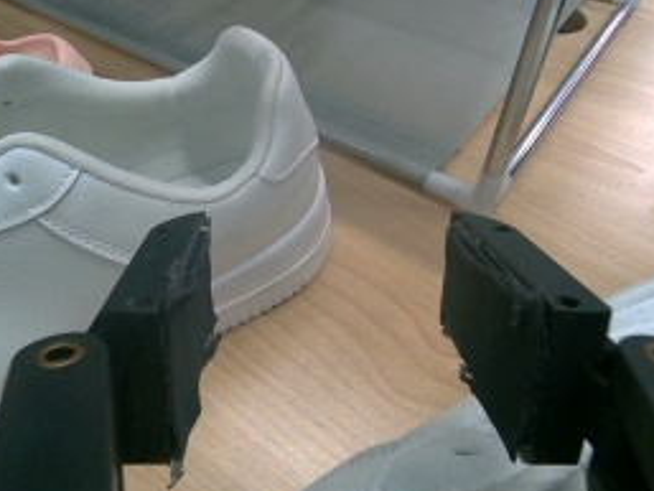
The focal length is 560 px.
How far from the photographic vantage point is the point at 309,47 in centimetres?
37.1

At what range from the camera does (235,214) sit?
7.45 inches

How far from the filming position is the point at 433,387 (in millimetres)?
222

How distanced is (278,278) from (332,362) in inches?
1.58

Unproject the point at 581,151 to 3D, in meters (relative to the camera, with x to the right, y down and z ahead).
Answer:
(0.138, -0.052, 0.312)

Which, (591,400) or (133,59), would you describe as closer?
(591,400)

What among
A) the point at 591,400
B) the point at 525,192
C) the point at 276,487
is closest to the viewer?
the point at 591,400

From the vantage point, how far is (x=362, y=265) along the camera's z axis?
0.847 ft

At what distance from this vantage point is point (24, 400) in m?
0.057

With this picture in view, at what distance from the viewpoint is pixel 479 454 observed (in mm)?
89

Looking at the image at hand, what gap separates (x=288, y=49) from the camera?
369mm

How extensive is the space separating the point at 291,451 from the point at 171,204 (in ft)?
0.328

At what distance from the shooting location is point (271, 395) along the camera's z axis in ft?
0.713

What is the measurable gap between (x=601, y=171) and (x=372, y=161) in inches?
4.73

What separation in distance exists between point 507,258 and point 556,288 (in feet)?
0.035

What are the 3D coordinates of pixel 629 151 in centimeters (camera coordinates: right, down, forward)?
(16.4, -5.2, 31.3)

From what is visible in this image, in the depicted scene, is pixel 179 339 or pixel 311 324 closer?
pixel 179 339

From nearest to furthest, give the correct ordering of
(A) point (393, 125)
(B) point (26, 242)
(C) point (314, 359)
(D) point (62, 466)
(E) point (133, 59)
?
(D) point (62, 466) → (B) point (26, 242) → (C) point (314, 359) → (A) point (393, 125) → (E) point (133, 59)

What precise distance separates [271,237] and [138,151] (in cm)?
7.2

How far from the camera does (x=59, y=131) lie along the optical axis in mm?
201

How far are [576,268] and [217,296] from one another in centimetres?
16.3

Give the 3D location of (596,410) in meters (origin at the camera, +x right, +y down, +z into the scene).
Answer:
(0.034, 0.021, 0.075)

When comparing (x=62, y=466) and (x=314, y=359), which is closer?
(x=62, y=466)
